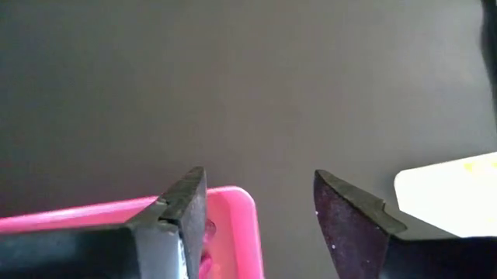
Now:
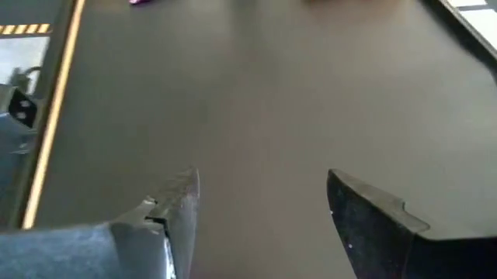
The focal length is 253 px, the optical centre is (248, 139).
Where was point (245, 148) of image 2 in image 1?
[227, 43]
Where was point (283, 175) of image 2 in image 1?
[265, 80]
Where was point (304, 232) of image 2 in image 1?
[276, 140]
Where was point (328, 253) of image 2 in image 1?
[295, 162]
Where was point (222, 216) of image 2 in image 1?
[195, 115]
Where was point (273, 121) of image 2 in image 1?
[263, 16]
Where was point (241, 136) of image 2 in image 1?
[224, 27]
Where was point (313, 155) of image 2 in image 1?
[299, 64]
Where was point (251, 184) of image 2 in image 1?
[229, 85]
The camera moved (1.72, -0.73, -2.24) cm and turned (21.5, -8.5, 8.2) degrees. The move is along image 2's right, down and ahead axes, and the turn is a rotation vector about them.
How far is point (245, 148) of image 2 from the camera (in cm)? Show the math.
Same point in image 1: (227, 43)
Lens distortion: small
With the camera's turn undone = (227, 43) rotated by (-21.5, 8.5, -8.2) degrees = (259, 143)
Disparity in x = 259 - 245 = 14 px
Pixels from centre = 259 - 248 = 11 px
Depth = (focal length * move right - pixels from centre * move ahead) / disparity = (253 * 1.72 - 11 * (-2.24)) / 14 = (435.16 - (-24.64)) / 14 = 459.8 / 14 = 32.8 cm
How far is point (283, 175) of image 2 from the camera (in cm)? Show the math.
Same point in image 1: (265, 80)
Lens distortion: small
With the camera's turn undone = (265, 80) rotated by (-21.5, 8.5, -8.2) degrees = (301, 171)
Disparity in x = 301 - 283 = 18 px
Pixels from centre = 301 - 248 = 53 px
Depth = (focal length * move right - pixels from centre * move ahead) / disparity = (253 * 1.72 - 53 * (-2.24)) / 18 = (435.16 - (-118.72)) / 18 = 553.88 / 18 = 30.8 cm
